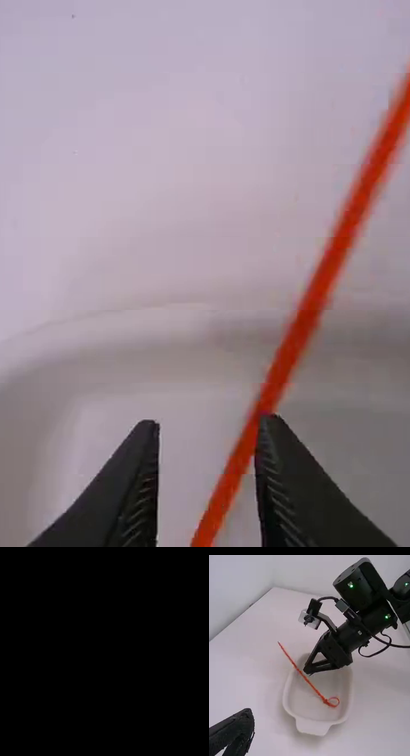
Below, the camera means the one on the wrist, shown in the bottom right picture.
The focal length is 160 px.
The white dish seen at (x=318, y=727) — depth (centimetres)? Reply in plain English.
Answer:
Maybe 29.0cm.
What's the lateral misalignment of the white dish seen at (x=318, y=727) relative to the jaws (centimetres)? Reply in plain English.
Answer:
Approximately 2.7cm to the left.
